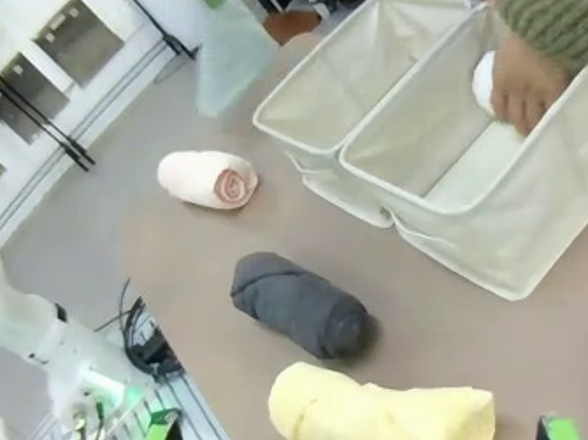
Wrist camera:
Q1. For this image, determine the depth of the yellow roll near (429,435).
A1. 50.0 cm

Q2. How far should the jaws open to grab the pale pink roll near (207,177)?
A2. 9.0 cm

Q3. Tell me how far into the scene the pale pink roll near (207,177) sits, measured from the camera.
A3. 96.9 cm

